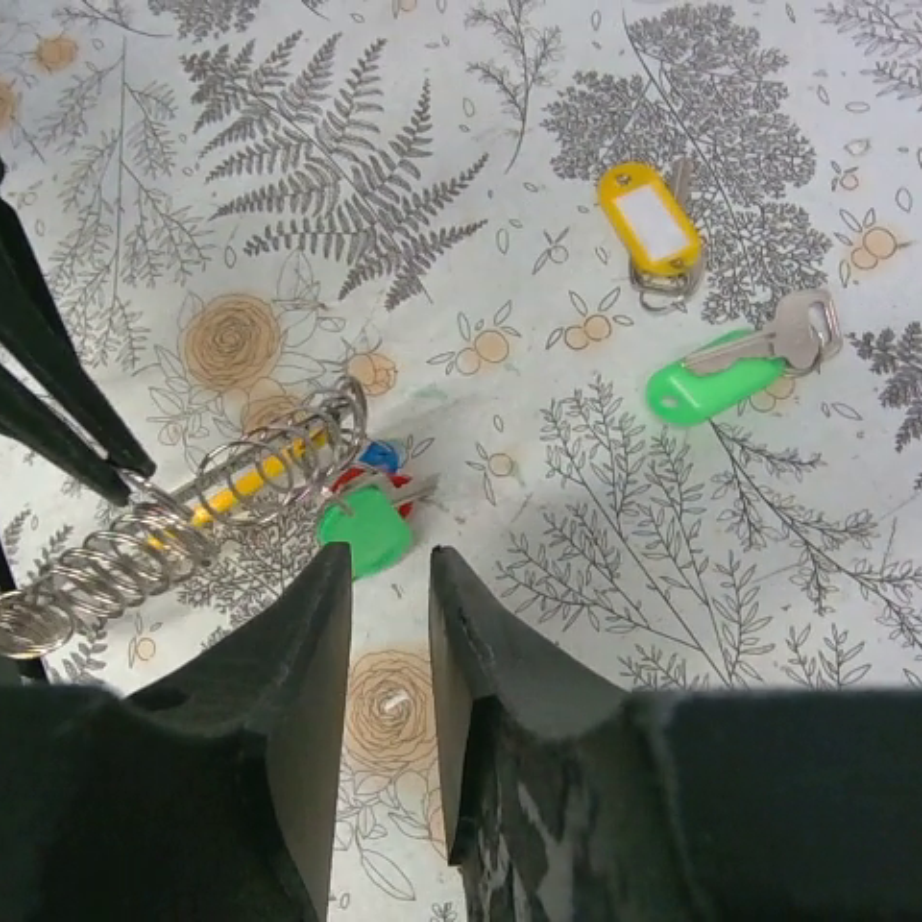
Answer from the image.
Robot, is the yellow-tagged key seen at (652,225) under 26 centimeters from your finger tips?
Yes.

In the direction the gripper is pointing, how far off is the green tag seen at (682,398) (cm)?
Approximately 8.7 centimeters.

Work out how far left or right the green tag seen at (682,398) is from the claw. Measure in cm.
Right: 9.1 centimeters.

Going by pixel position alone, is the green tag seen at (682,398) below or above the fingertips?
Above.

